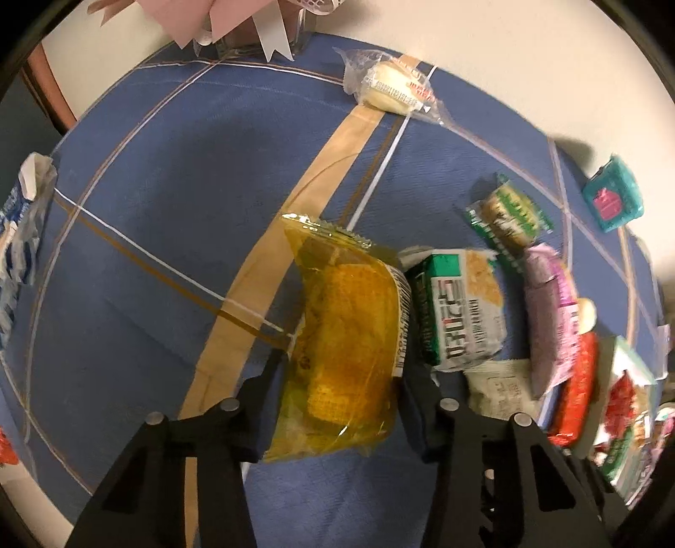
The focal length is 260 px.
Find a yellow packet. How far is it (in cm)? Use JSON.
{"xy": [338, 402], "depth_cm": 9.3}
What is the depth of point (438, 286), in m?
0.124
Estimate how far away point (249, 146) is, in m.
0.162
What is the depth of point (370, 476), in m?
0.120
